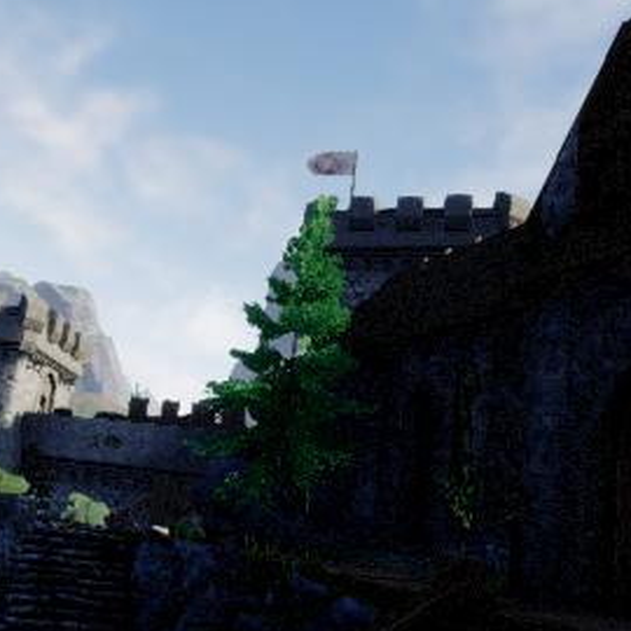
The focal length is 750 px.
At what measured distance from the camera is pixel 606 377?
11124 millimetres

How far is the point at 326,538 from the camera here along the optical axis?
1954 cm

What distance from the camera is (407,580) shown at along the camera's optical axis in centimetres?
1202

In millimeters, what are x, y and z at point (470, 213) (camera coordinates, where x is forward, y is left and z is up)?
(39757, -7803, 4962)

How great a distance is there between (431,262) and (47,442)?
98.3ft

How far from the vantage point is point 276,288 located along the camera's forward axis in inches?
816

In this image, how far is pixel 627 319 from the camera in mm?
11088

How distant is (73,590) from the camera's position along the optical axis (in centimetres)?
1441

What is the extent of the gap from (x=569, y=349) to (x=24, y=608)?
10834mm

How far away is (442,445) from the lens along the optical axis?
18.4m

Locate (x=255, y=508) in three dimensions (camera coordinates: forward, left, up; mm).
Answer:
(18674, 1580, -5013)

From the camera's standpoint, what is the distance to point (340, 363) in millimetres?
19584

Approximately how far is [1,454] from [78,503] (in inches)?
691

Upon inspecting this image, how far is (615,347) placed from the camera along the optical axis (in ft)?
36.5

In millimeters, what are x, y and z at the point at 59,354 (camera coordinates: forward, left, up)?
(48772, 17258, -2811)
